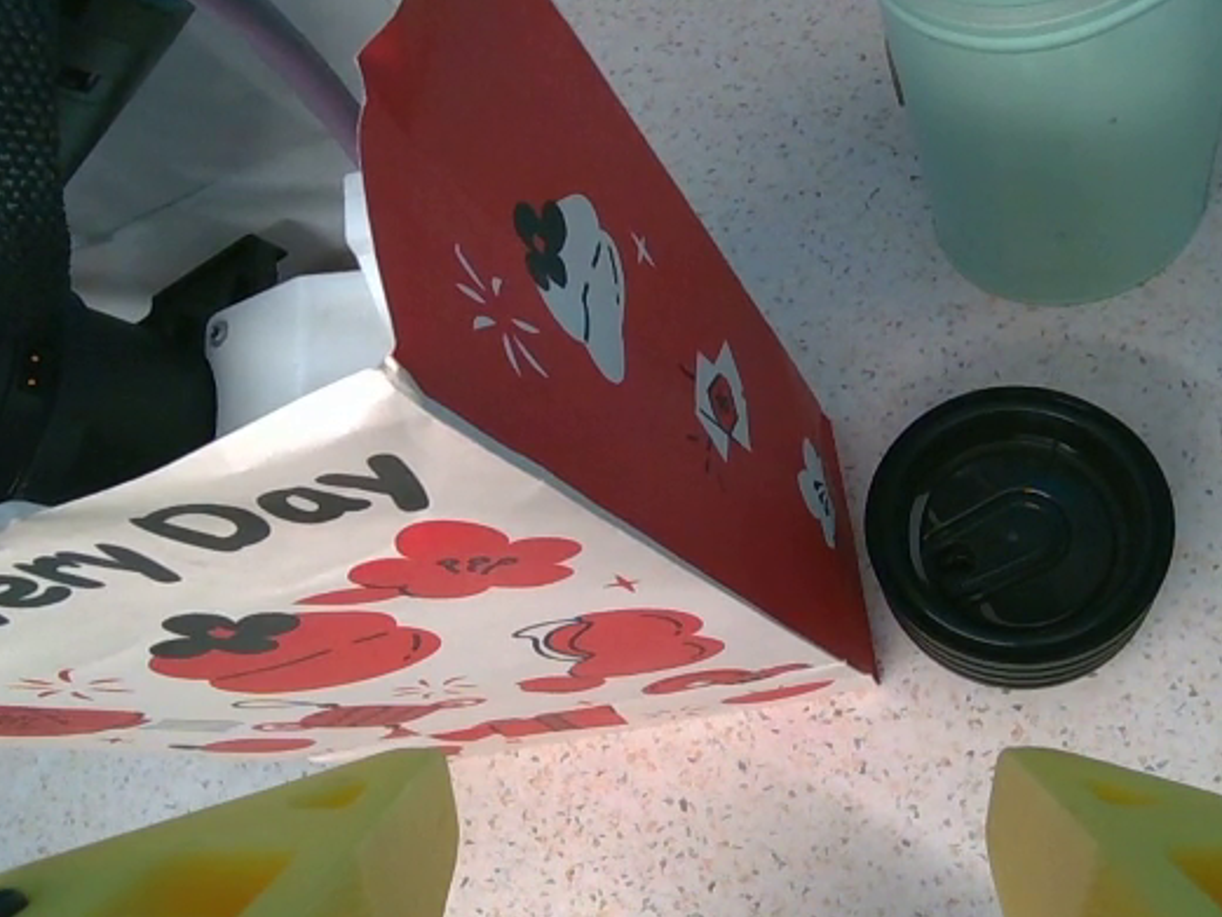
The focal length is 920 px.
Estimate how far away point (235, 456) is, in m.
0.113
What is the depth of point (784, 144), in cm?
44.2
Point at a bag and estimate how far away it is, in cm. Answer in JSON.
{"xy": [566, 519], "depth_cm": 14.7}
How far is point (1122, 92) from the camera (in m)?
0.261
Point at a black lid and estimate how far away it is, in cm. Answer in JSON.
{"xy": [1019, 512], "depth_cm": 29.5}
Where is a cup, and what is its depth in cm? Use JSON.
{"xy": [1066, 92], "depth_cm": 25.9}
